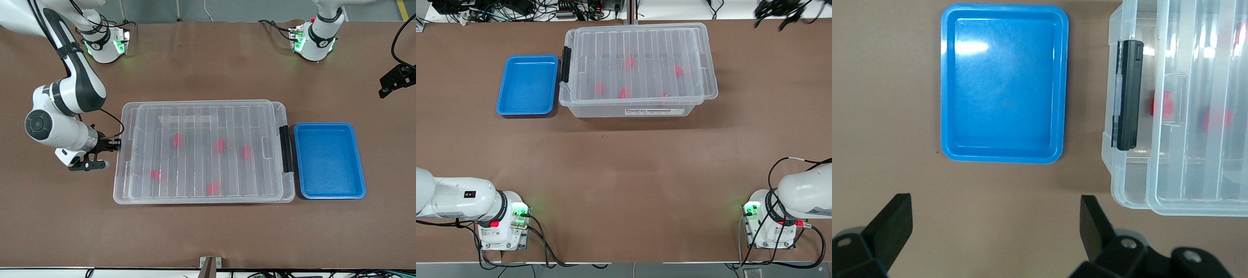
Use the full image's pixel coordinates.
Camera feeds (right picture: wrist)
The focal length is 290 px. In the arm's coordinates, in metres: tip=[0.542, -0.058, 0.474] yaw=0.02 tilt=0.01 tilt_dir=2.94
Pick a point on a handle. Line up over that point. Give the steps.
Handle: at (1127, 95)
Going straight down, the gripper lands at: (1012, 113)
Error right in the image ≈ 0.189 m
Error up in the image ≈ 0.047 m
Image right, in the arm's axes = (cos(yaw), sin(yaw)) = (cos(0.02), sin(0.02)) = (1.000, 0.020)
Image up, in the arm's axes = (-sin(yaw), cos(yaw)) = (-0.020, 1.000)
Move = error right · image right + error up · image up = 0.189 · (1.000, 0.020) + 0.047 · (-0.020, 1.000) = (0.188, 0.051) m
Goal = tip + move = (0.542, -0.058) + (0.188, 0.051) = (0.730, -0.007) m
Distance to move = √(0.188² + 0.051²) = 0.195 m
Already lined up (within 0.02 m)? 0.195 ≥ 0.02, so no
